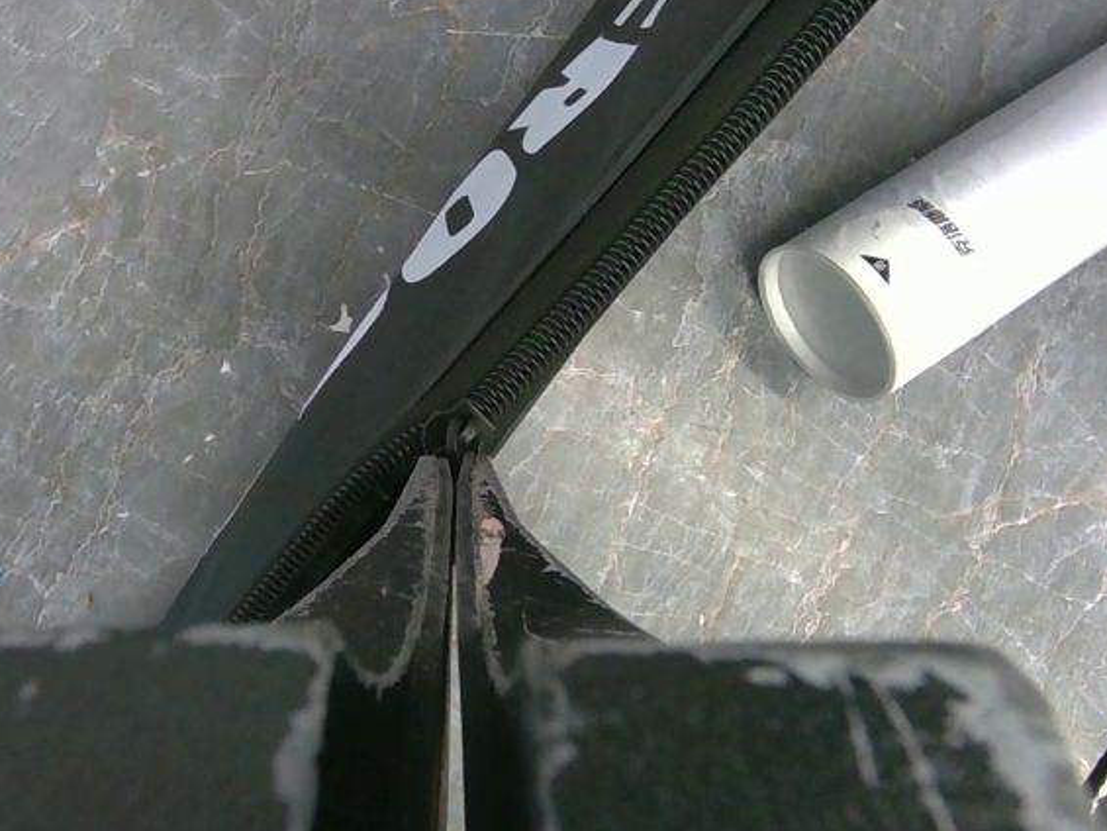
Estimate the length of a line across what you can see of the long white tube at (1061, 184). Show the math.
Physical size ≈ 6.1 cm
Endpoints: (1012, 104), (1101, 248)
Apparent size = sqrt((1101 - 1012)^2 + (248 - 104)^2) = 169 px
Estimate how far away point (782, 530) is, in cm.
33.5
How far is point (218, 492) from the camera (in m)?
0.310
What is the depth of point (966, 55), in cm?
36.0
